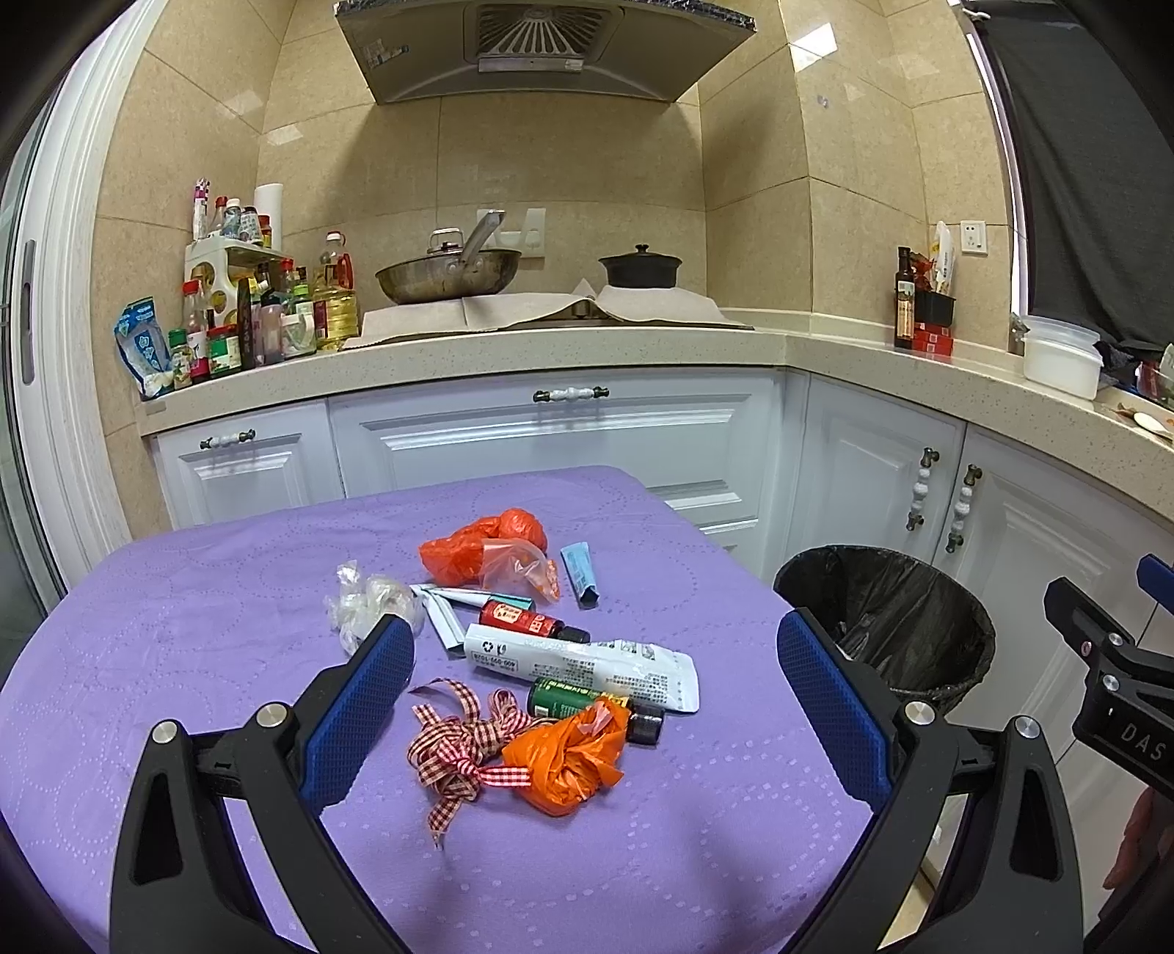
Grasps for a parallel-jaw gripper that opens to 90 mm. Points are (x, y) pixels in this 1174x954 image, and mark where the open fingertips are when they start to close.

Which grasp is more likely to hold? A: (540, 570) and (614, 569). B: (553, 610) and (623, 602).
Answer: B

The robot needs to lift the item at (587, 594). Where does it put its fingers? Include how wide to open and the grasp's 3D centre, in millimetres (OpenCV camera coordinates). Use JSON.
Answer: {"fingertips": [[563, 591], [602, 584]], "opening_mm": 30, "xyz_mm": [-8, 71, 330]}

